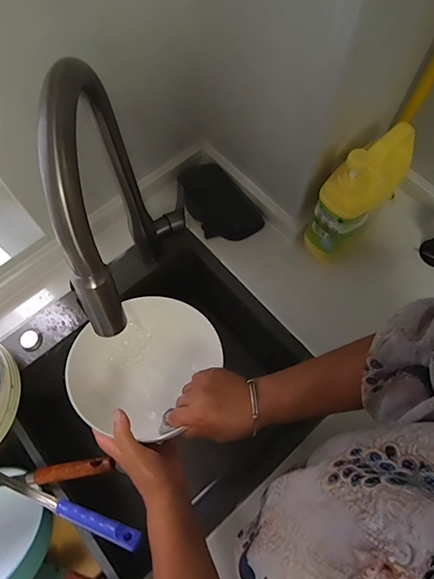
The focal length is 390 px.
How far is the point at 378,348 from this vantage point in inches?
15.81

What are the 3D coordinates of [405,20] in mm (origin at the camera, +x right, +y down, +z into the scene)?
(276, -394, 572)

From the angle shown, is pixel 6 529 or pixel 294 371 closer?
pixel 294 371

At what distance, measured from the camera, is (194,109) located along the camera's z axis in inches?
28.44

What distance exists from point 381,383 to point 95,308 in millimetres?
298

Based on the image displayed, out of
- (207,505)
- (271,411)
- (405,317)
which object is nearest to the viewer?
(405,317)

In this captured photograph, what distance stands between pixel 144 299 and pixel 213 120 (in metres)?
0.385

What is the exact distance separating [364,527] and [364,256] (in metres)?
0.534

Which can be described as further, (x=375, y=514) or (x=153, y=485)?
(x=153, y=485)

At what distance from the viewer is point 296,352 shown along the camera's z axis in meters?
0.645

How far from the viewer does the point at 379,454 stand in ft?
1.004

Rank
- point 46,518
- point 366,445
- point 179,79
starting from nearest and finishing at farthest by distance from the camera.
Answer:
point 366,445, point 46,518, point 179,79

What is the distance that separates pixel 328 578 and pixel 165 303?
386 mm

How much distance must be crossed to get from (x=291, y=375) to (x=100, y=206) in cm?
41.0

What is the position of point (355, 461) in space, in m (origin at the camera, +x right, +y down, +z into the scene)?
(0.111, 0.138, 0.313)

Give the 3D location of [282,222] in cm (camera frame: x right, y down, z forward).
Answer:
(11.9, -12.1, 70.4)

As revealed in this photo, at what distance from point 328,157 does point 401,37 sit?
0.218m

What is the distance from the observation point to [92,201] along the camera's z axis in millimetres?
633

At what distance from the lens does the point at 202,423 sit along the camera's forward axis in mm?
437

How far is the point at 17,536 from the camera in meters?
0.585

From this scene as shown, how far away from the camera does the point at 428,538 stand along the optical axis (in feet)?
0.749

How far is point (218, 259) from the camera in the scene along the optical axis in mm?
714
